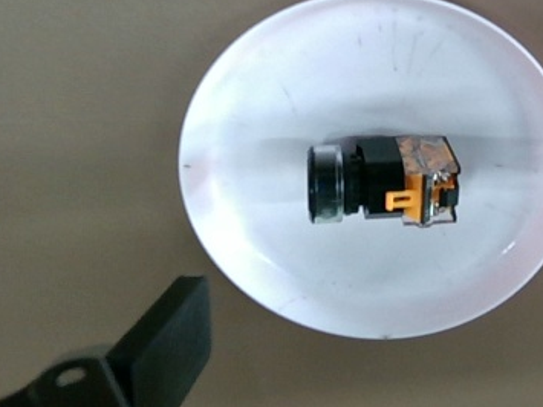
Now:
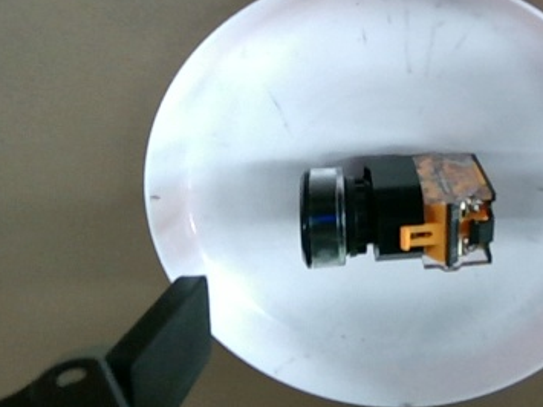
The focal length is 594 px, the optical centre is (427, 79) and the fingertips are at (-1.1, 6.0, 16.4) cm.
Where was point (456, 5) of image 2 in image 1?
[434, 19]
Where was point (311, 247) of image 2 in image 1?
[316, 206]
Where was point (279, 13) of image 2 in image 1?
[291, 21]
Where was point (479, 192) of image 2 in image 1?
[448, 166]
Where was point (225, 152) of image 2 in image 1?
[243, 130]
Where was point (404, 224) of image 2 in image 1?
[389, 190]
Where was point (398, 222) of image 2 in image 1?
[384, 188]
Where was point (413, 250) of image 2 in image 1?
[395, 210]
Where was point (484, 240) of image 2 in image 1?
[450, 204]
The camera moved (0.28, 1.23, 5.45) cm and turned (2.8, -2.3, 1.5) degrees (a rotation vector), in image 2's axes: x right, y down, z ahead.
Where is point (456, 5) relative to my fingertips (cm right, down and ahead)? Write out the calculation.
Same point in image 1: (434, 19)
Lens distortion: small
Without the rotation = (434, 19) rotated by (-2.8, 2.3, -1.5) degrees = (457, 48)
Disparity in y = 48 - 5 = 43 px
Pixels from centre = 48 - 79 = -31 px
Depth = (focal length * move down - pixels from centre * move ahead) / disparity = (594 * 1.23 - (-31) * 5.45) / 43 = (730.62 - (-168.95)) / 43 = 899.57 / 43 = 20.9 cm
Right of the camera = (x - centre x) * depth / focal length = (456 - 427) * 20.9 / 594 = 1.0 cm
Down from the camera = (y - centre y) * depth / focal length = (5 - 79) * 20.9 / 594 = -2.6 cm
Offset = (right, down, depth) - fingertips = (1.0, -2.6, 20.9) - (-1.1, 6.0, 16.4) = (2.1, -8.6, 4.5) cm
Between the fingers? no
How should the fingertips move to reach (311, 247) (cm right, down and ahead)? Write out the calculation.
Same point in image 1: (316, 206)
Lens distortion: small
Without the rotation = (316, 206) rotated by (-2.8, 2.3, -1.5) degrees = (343, 238)
Disparity in x = 343 - 311 = 32 px
Pixels from centre = 343 - 427 = -84 px
Depth = (focal length * move right - pixels from centre * move ahead) / disparity = (594 * 0.28 - (-84) * 5.45) / 32 = (166.32 - (-457.8)) / 32 = 624.12 / 32 = 19.5 cm
Right of the camera = (x - centre x) * depth / focal length = (311 - 427) * 19.5 / 594 = -3.8 cm
Down from the camera = (y - centre y) * depth / focal length = (247 - 79) * 19.5 / 594 = 5.5 cm
Offset = (right, down, depth) - fingertips = (-3.8, 5.5, 19.5) - (-1.1, 6.0, 16.4) = (-2.7, -0.5, 3.1) cm
Between the fingers? no
